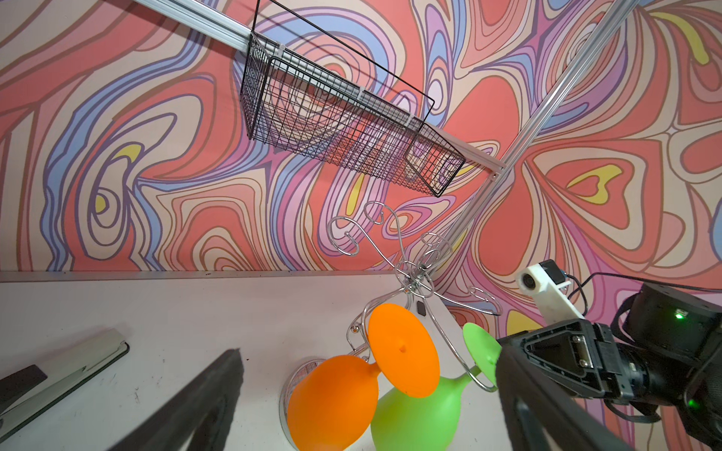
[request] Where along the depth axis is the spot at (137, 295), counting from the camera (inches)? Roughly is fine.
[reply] Approximately 18 in.
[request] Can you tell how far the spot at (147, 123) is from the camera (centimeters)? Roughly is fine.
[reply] Approximately 40 cm.
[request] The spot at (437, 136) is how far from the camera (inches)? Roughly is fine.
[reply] Approximately 25 in.
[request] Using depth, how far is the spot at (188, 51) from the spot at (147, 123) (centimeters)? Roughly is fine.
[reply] Approximately 13 cm.
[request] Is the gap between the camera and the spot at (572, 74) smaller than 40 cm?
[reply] No.
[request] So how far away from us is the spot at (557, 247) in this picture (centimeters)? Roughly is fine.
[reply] Approximately 69 cm.
